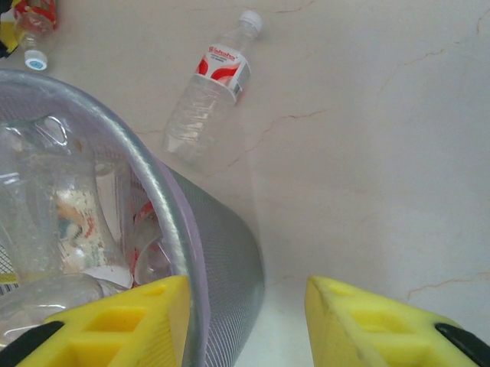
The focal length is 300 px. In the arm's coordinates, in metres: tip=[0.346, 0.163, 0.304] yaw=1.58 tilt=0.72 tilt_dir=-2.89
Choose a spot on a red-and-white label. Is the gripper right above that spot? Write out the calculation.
Red-and-white label: at (223, 65)
Going straight down, the gripper lands at: (294, 264)
Error right in the image ≈ -0.078 m
Error up in the image ≈ 0.244 m
Image right, in the arm's axes = (cos(yaw), sin(yaw)) = (cos(1.58), sin(1.58)) = (-0.009, 1.000)
Image up, in the arm's axes = (-sin(yaw), cos(yaw)) = (-1.000, -0.009)
Move = error right · image right + error up · image up = -0.078 · (-0.009, 1.000) + 0.244 · (-1.000, -0.009) = (-0.243, -0.080) m
Target = tip + move = (0.346, 0.163) + (-0.243, -0.080) = (0.103, 0.083) m
Distance to move = √((-0.243)² + (-0.080)²) = 0.256 m
Lined up (within 0.02 m)? 0.256 ≥ 0.02, so no
